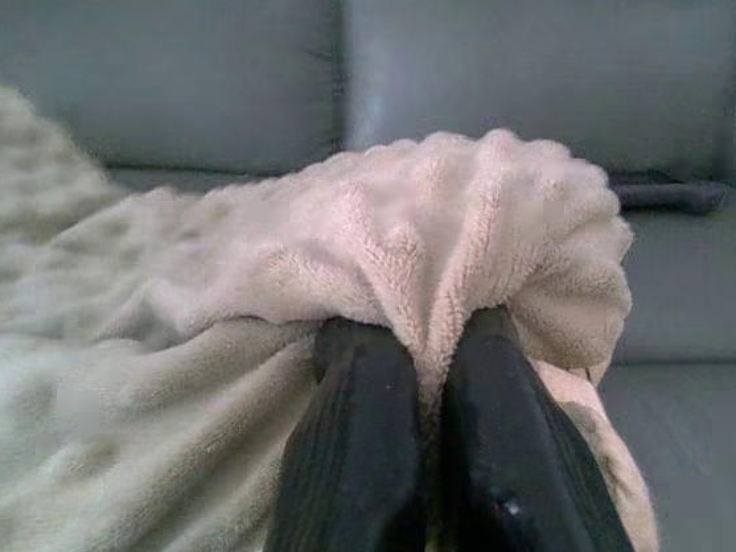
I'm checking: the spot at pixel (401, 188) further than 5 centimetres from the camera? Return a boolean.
True
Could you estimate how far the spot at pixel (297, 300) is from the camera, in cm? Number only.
9.3
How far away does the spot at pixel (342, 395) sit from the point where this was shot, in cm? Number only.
6.6
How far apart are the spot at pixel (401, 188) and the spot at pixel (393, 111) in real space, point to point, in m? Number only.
0.599
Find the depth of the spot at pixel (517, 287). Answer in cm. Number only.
9.3
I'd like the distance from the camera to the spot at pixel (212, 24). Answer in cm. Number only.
61.5
